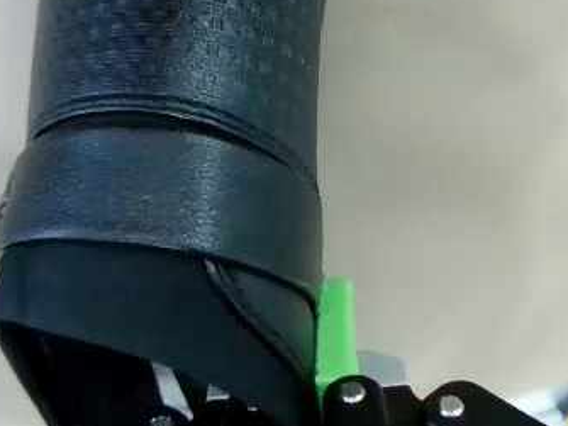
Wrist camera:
Question: Less than 60 mm from the camera: is that where the point at 214,148 is? True or false?
Answer: false

Question: Is the black shoe at 175,72 nearer to the camera than the point at 361,280, or the other way round?
Answer: the black shoe at 175,72

Question: whether the point at 531,297 is farther from the viewer than the point at 299,316
True or false?
Answer: true

Question: How far is the point at 341,355 from me, looking through this camera? A rough figure will do.
Answer: 121 mm

Question: If I drew a straight line from the point at 299,316 to the black shoe at 175,72, how long would it be? A rough figure will do.
Answer: 50 mm

Question: How far is it from the point at 501,306 over to the point at 341,355? A rough figure will do.
Answer: 149 mm

Question: depth from camera for the point at 501,306
A rough figure will do.
Answer: 247 mm

Question: Work out how far the point at 295,409 is from the camera's viewpoint. A rough figure will do.
Answer: 107 mm

